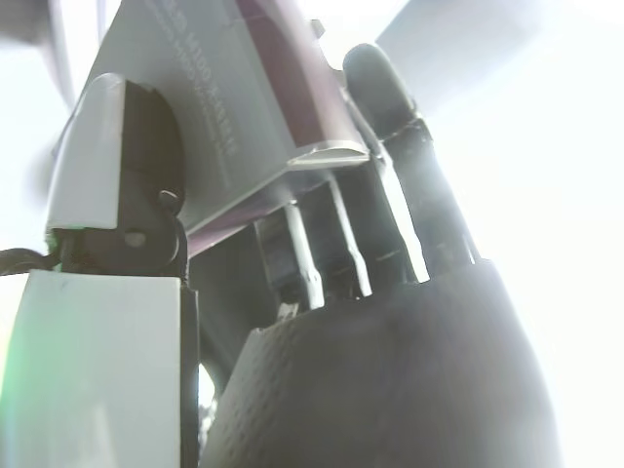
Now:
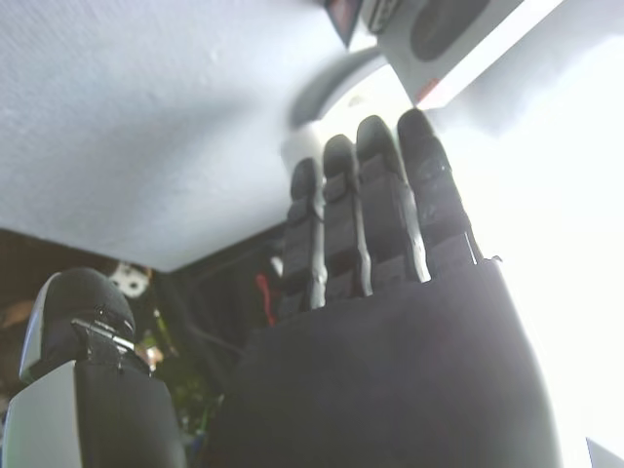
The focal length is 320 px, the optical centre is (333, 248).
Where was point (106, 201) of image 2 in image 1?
out of view
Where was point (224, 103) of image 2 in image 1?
out of view
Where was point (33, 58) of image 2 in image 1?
out of view
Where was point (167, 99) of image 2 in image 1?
out of view
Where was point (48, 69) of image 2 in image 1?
out of view
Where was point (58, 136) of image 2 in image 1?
out of view
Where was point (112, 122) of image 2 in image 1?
out of view
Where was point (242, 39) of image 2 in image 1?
out of view
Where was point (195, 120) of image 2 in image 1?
out of view
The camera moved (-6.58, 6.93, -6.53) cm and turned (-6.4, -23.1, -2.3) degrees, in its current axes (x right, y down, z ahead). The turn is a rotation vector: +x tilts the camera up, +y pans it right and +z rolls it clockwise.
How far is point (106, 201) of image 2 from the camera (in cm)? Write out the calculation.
In image 1: out of view, so can't triangulate
Estimated depth ~ 37.1 cm
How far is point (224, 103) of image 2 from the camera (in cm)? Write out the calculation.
In image 1: out of view, so can't triangulate
Estimated depth ~ 30.7 cm
